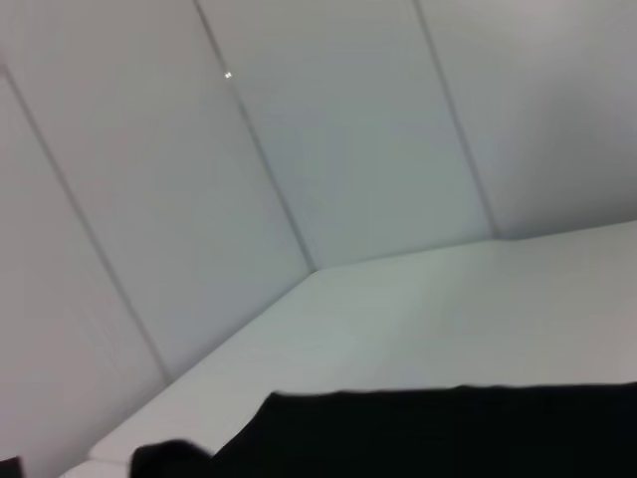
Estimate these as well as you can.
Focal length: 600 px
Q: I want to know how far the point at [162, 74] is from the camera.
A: Around 1.034 meters.
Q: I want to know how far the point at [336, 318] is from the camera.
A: Around 0.946 meters.
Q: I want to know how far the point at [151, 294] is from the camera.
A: Around 0.978 meters.
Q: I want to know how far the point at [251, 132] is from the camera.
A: Around 1.168 meters.
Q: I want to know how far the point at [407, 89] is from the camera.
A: Around 0.980 meters.
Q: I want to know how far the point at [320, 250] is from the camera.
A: Around 1.230 meters.
